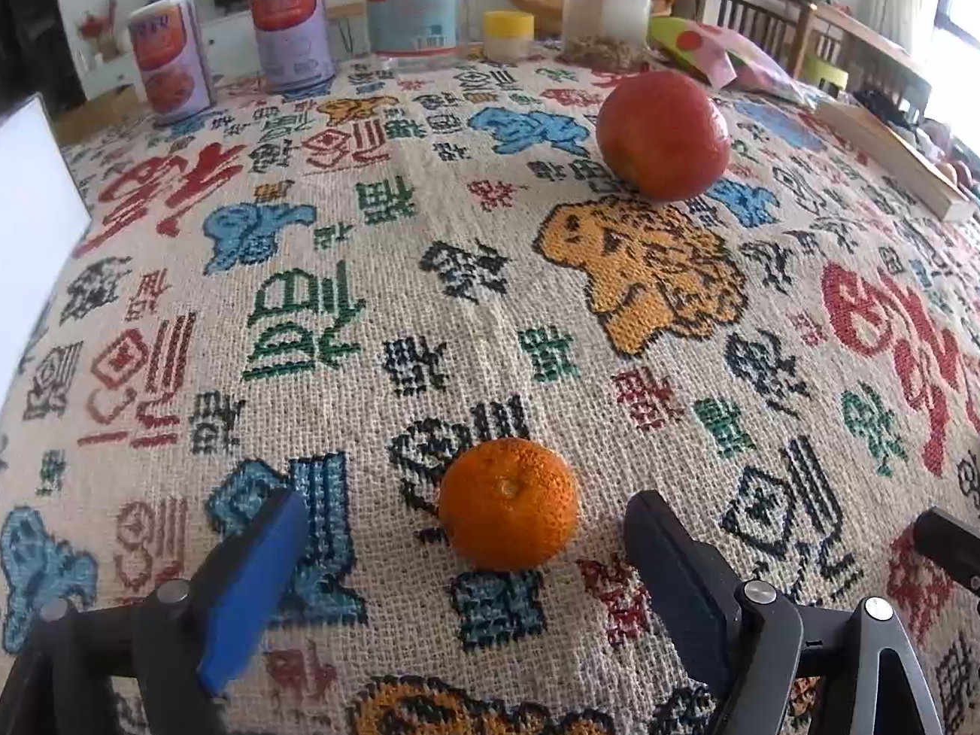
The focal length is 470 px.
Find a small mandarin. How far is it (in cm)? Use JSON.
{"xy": [508, 504], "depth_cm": 9.6}
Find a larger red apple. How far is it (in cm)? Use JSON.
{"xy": [664, 135], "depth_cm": 17.0}
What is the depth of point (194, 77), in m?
0.293
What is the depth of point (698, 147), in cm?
16.9
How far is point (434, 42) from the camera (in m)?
0.314
